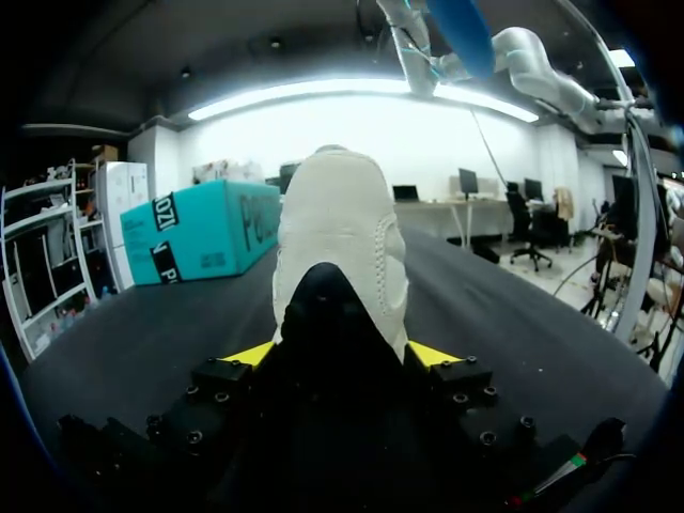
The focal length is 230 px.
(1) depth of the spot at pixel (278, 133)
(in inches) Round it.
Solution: It's about 110 in away.
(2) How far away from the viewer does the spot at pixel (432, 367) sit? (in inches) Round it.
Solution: Somewhere near 3 in.
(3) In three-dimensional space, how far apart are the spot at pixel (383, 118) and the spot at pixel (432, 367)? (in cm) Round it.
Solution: ~352 cm
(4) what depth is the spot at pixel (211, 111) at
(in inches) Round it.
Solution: That's 91 in.
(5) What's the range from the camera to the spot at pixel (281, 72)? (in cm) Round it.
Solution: The depth is 212 cm.
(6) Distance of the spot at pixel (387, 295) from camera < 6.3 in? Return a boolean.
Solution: true
